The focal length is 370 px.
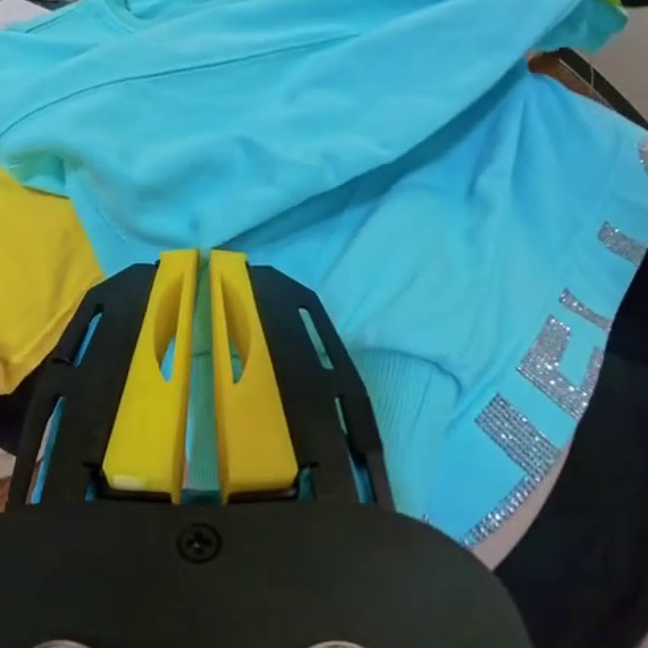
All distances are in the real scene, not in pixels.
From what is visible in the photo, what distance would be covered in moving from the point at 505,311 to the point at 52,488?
18.9cm

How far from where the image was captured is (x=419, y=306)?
0.515ft

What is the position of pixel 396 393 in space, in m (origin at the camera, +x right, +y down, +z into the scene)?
(0.027, 0.026, 0.142)

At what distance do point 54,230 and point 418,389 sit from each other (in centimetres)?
21.4

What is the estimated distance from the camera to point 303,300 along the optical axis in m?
0.10

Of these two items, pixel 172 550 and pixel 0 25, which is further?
pixel 0 25

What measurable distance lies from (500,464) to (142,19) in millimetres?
416

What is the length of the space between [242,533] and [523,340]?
16.3cm

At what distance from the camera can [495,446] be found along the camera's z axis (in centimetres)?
14.8

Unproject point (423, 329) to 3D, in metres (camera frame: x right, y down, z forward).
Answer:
(0.040, 0.003, 0.149)

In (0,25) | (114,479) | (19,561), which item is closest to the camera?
(19,561)

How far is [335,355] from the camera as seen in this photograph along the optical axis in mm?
93

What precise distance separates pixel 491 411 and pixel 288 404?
0.361 feet

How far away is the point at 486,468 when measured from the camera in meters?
0.14

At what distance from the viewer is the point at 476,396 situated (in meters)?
0.16

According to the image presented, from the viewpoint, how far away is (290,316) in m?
0.10

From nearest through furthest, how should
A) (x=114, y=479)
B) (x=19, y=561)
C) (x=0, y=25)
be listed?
(x=19, y=561)
(x=114, y=479)
(x=0, y=25)

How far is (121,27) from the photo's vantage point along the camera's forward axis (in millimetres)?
221

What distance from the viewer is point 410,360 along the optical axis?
14.5cm

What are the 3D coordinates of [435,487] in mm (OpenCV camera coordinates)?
(47, 66, 146)

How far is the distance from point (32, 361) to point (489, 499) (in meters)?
0.26

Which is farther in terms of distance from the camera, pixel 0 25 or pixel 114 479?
pixel 0 25

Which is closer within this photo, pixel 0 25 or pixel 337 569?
pixel 337 569
